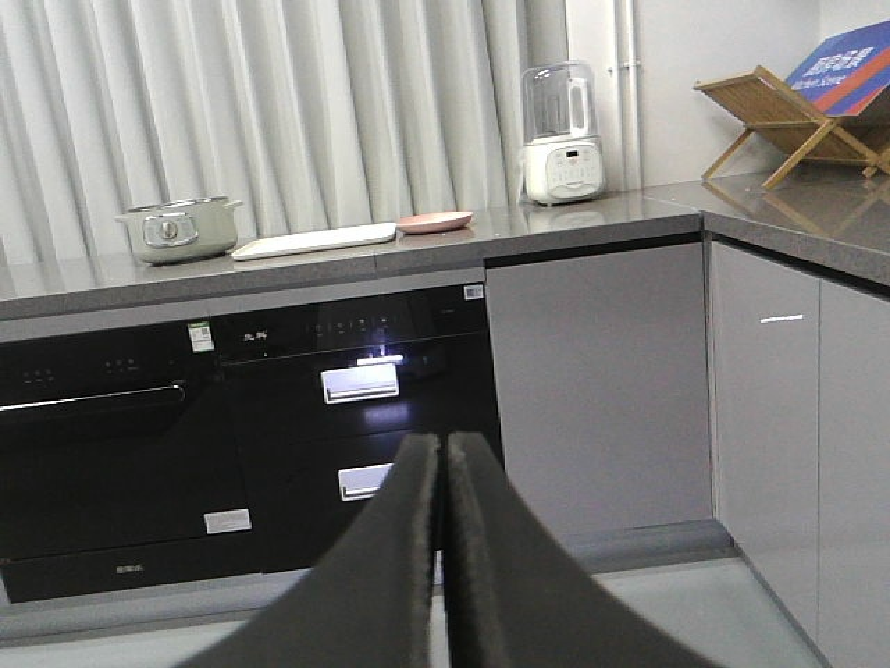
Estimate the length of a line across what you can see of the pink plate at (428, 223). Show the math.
True span ≈ 17.9 cm
Edges: (397, 226), (470, 219)
Span in pixels = √((470 - 397)² + (226 - 219)²) = 73 px
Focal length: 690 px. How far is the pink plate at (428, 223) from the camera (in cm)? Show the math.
Distance = focal length × true span / span in pixels = 690 × 17.9 / 73 = 169.2 cm
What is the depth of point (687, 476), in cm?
160.6
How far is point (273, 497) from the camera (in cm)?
158.8
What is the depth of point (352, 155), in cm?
200.3
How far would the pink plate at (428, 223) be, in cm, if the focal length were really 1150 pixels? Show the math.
Distance = focal length × true span / span in pixels = 1150 × 17.9 / 73 = 282.0 cm
